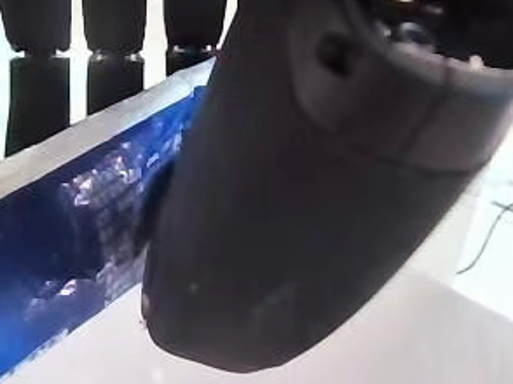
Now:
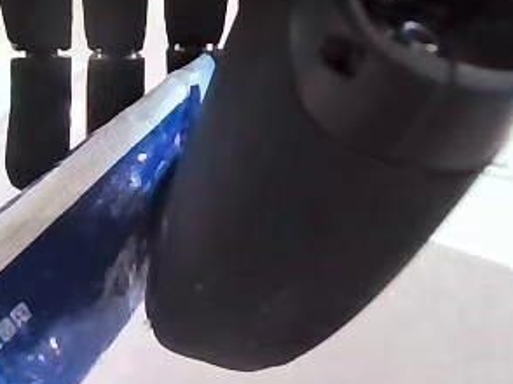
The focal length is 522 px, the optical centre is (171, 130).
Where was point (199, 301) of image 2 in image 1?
on the gripper
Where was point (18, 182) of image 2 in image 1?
moved
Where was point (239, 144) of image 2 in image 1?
on the gripper
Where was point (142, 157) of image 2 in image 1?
moved
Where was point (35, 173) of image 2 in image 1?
moved
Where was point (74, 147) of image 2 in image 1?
moved
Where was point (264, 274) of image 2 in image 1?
on the gripper
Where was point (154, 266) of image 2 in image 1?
on the gripper
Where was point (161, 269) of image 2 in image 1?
on the gripper
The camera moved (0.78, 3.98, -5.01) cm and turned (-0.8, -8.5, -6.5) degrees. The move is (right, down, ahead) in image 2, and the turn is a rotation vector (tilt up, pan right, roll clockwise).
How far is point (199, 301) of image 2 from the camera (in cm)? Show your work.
Match in image 1: it moves with the camera, so can't triangulate
Depth ≈ 9.4 cm
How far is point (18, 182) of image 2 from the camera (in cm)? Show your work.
Match in image 1: it moved, so can't triangulate
Depth ≈ 6.2 cm
